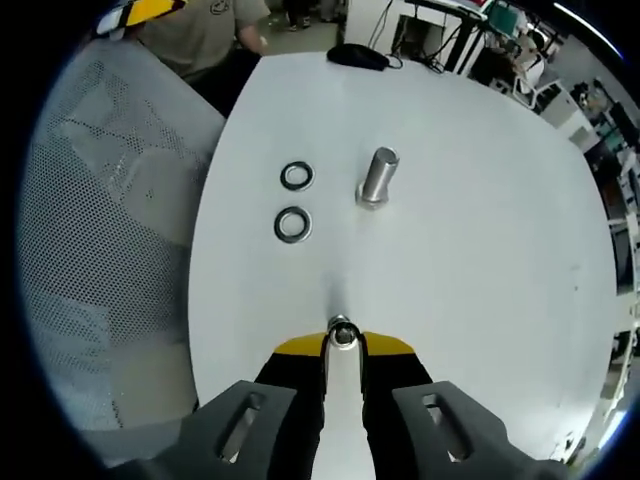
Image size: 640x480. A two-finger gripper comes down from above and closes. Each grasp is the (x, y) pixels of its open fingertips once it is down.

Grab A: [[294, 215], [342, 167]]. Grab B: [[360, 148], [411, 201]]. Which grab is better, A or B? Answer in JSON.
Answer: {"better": "B", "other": "misses"}

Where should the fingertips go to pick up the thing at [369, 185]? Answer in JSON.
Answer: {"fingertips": [[349, 187], [404, 169]]}

